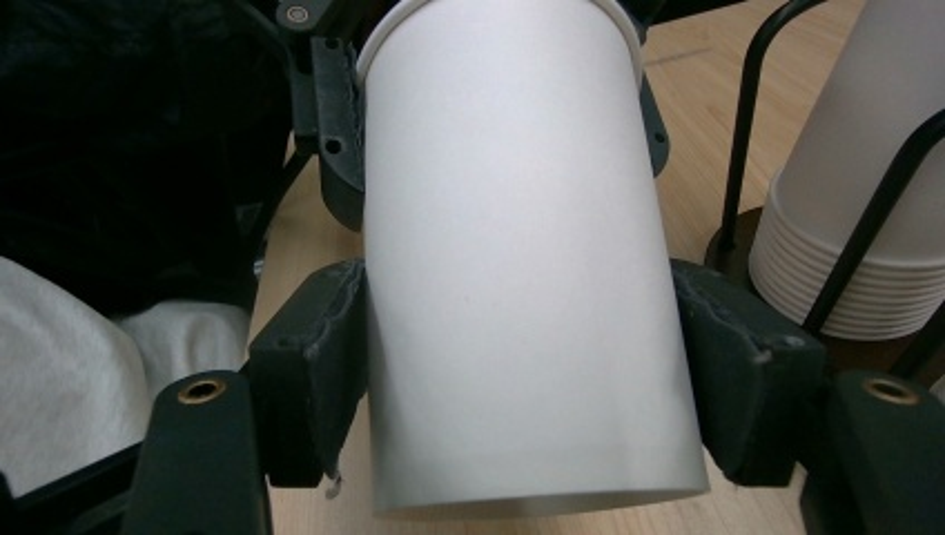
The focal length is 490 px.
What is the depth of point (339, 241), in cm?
34.1
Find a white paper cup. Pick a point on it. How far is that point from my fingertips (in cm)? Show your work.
Where the fingertips would meet: at (509, 295), depth ≈ 11.2 cm
White paper cup: at (533, 413), depth ≈ 6.4 cm
Ahead = object depth − fingertip depth = 6.4 − 11.2 = -4.8 cm
Right of the fingertips ≈ -0.1 cm
Down from the fingertips ≈ 1.3 cm
Distance = √(ahead² + right² + down²) = √((-4.8)² + (-0.1)² + 1.3²) = 5.0 cm
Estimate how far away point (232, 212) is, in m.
0.363
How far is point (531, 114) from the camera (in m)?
0.078
